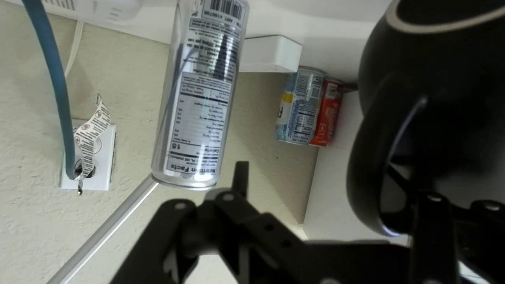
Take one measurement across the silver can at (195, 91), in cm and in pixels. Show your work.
True span ≈ 5.2 cm
Edge pixels: (164, 86), (232, 97)
Span in pixels = √((232 - 164)² + (97 - 86)²) = 69 px
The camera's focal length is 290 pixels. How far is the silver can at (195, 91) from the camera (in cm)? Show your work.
Depth = focal length · true span / span in pixels = 290 · 5.2 / 69 = 21.9 cm
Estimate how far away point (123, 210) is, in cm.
32.4
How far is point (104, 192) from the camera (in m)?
0.485
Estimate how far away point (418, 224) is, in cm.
9.5
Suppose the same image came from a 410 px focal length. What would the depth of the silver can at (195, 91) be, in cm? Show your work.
Depth = focal length · true span / span in pixels = 410 · 5.2 / 69 = 30.9 cm
